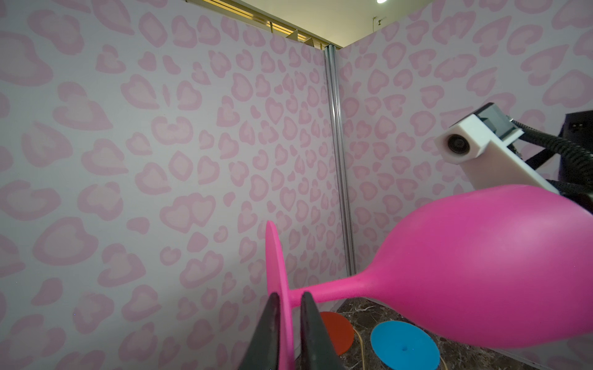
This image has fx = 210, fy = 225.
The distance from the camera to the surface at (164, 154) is 43.8 centimetres.
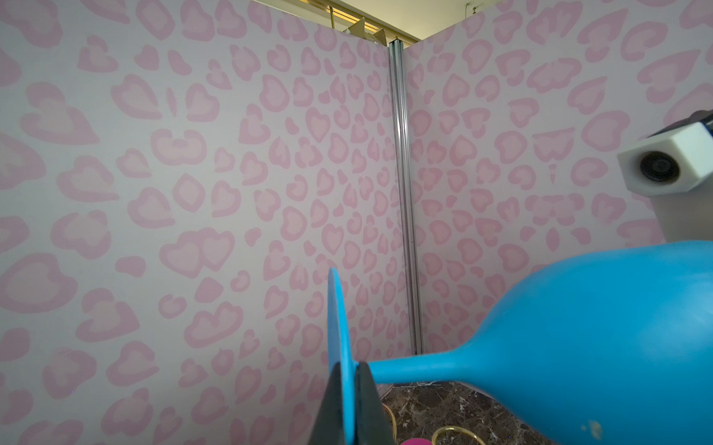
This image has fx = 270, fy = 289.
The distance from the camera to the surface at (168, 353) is 43.5 centimetres.
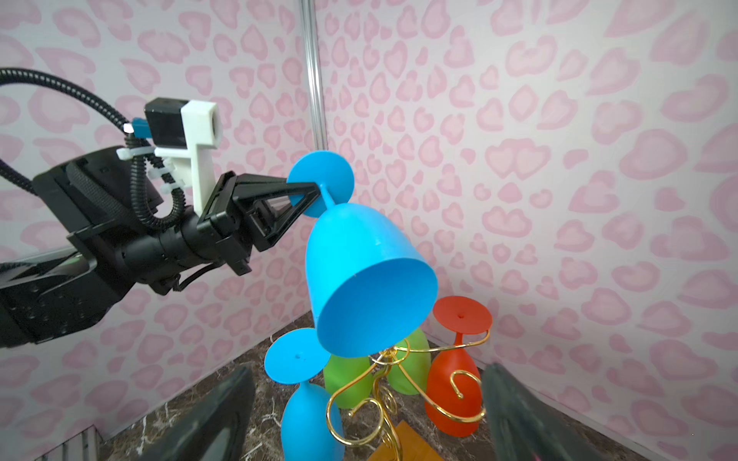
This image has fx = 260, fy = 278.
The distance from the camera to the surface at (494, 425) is 8.7 centimetres.
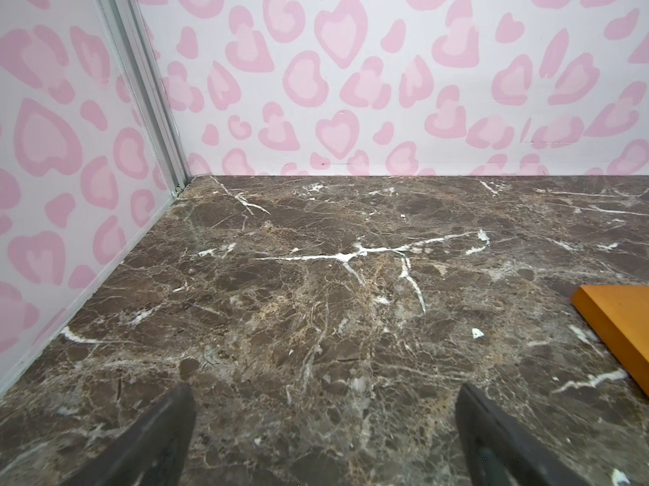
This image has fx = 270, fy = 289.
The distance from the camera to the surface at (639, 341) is 20.1 centimetres.
